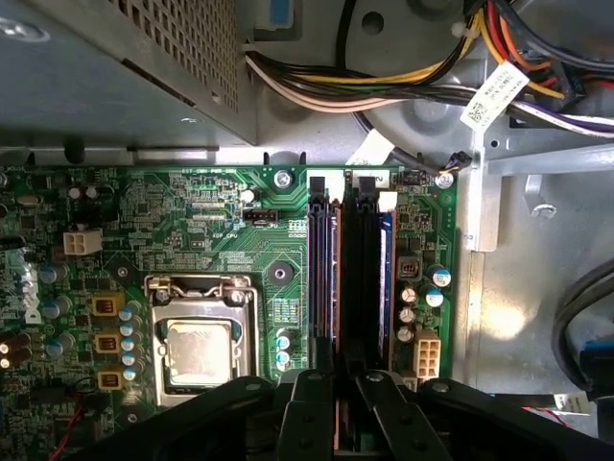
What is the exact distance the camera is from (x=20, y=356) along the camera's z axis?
0.182 meters

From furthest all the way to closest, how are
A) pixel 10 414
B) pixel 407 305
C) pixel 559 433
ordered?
pixel 10 414 > pixel 407 305 > pixel 559 433

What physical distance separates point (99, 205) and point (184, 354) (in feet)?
0.265

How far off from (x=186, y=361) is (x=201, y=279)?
40 millimetres

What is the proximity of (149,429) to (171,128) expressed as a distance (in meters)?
0.086

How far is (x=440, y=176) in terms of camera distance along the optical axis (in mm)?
168

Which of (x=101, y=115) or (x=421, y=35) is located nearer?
(x=101, y=115)

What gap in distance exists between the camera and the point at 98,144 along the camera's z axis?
172mm

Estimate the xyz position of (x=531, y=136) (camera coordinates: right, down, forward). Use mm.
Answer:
(101, -44, 171)

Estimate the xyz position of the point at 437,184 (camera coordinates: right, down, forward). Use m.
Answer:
(0.059, -0.022, 0.171)

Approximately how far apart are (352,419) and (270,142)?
0.123 metres

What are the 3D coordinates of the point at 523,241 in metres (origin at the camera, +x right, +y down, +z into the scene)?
(0.109, 0.004, 0.190)

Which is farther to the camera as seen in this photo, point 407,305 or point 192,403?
point 407,305

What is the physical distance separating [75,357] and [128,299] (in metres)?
0.041

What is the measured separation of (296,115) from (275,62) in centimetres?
2.8

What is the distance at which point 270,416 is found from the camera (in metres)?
0.100

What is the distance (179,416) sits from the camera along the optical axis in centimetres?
8.8

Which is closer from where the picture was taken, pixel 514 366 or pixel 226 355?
pixel 226 355

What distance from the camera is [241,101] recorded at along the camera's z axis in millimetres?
144

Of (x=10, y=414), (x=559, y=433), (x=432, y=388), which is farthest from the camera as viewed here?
(x=10, y=414)

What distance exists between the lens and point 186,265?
17.8cm

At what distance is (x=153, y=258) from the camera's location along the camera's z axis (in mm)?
178

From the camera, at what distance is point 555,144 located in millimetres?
171
